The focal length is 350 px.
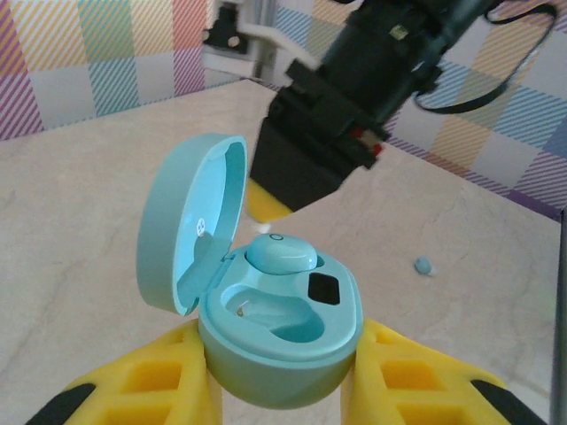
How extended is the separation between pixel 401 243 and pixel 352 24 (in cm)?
33.6

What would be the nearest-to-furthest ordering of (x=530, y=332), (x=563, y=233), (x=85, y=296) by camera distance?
(x=85, y=296), (x=530, y=332), (x=563, y=233)

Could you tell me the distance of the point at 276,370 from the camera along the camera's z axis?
0.216 feet

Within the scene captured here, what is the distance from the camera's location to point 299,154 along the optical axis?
0.647ft

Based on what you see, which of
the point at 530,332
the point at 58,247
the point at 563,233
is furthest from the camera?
the point at 563,233

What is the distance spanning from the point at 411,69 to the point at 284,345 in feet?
0.56

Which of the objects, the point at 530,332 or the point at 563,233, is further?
the point at 563,233

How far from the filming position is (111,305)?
32.0 cm

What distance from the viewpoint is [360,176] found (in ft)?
1.91

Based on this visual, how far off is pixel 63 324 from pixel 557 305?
0.55m

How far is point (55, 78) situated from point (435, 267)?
23.96 inches

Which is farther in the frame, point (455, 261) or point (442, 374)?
point (455, 261)

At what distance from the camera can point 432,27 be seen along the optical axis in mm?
180

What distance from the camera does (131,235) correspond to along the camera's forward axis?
15.40 inches

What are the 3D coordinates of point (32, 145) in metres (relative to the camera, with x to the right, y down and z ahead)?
(-0.349, -0.097, 0.488)

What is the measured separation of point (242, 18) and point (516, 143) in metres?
0.65

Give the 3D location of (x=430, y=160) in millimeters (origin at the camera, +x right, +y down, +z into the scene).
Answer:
(328, -114, 749)

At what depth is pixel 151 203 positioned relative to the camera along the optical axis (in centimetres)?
6.3

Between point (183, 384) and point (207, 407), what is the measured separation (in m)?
0.01

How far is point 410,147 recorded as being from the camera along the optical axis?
762 millimetres

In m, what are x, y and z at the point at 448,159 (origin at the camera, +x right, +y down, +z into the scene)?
(0.357, -0.113, 0.725)

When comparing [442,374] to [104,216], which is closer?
[442,374]

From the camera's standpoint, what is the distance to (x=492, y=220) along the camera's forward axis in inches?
21.62
